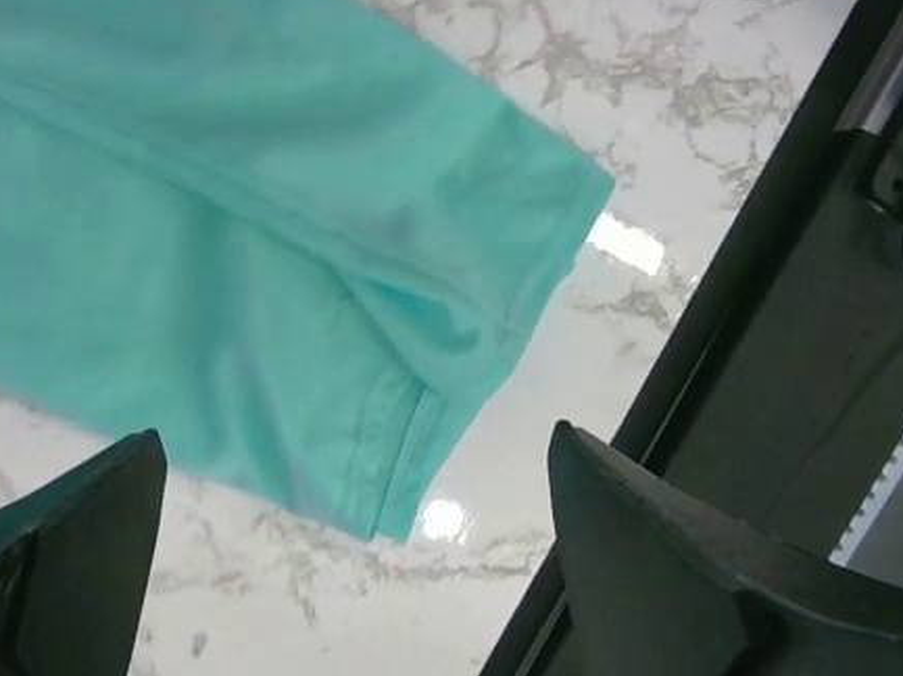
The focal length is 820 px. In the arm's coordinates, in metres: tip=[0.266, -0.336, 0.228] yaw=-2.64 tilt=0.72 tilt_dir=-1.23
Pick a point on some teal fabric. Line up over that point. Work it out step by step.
Teal fabric: pixel (21, 117)
Spot straight below the gripper: (286, 303)
Gap right in the image ≈ -0.106 m
Gap up in the image ≈ 0.079 m
Image right, in the arm's axes = (cos(yaw), sin(yaw)) = (cos(-2.64), sin(-2.64)) = (-0.877, -0.481)
Image up, in the arm's axes = (-sin(yaw), cos(yaw)) = (0.481, -0.877)
Move = gap right · image right + gap up · image up = -0.106 · (-0.877, -0.481) + 0.079 · (0.481, -0.877) = (0.131, -0.018) m
Goal = tip + move = (0.266, -0.336) + (0.131, -0.018) = (0.397, -0.354) m
Distance to move = √(0.131² + (-0.018)²) = 0.132 m
Already lined up (within 0.02 m)? 0.132 ≥ 0.02, so no
